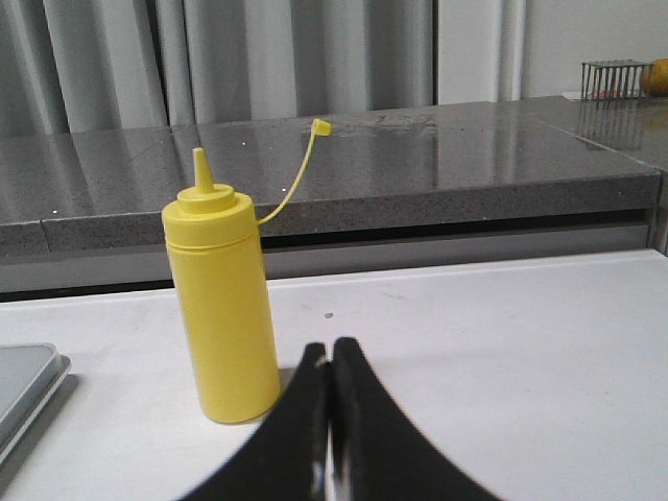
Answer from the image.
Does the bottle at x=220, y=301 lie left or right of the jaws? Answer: left
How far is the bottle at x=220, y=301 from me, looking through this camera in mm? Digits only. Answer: 344
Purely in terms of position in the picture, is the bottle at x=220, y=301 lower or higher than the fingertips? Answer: higher
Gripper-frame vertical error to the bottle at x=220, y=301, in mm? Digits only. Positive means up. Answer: -89
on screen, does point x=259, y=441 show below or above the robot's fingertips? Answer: below
